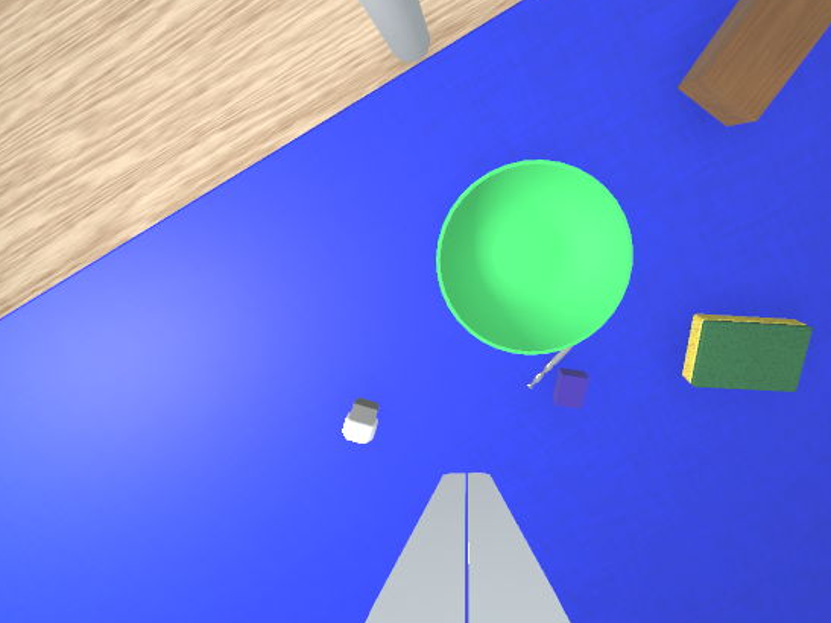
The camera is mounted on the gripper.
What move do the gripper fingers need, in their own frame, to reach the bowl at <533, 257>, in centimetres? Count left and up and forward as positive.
[-6.0, 1.7, 28.5]
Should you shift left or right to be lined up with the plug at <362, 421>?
left
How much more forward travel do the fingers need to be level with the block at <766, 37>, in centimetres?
24.5
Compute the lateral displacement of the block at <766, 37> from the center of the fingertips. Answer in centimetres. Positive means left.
-21.6
